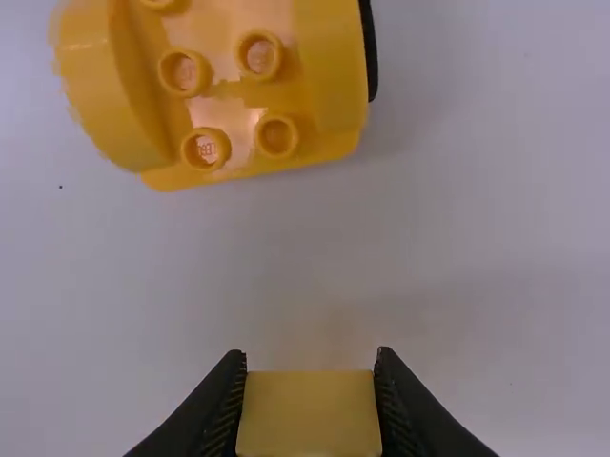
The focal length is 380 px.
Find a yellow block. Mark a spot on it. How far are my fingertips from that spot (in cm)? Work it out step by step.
Where the fingertips would meet: pixel (308, 369), depth ~ 9.5 cm
Yellow block: pixel (310, 415), depth ~ 8.2 cm
Ahead = object depth - fingertip depth = 8.2 - 9.5 = -1.3 cm
Right of the fingertips ~ 0.0 cm
Down from the fingertips ~ 0.6 cm
Total distance = sqrt(ahead**2 + right**2 + down**2) = sqrt((-1.3)**2 + 0.0**2 + 0.6**2) = 1.4 cm
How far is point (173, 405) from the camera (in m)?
0.131
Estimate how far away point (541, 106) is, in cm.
9.4
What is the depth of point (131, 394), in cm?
13.0
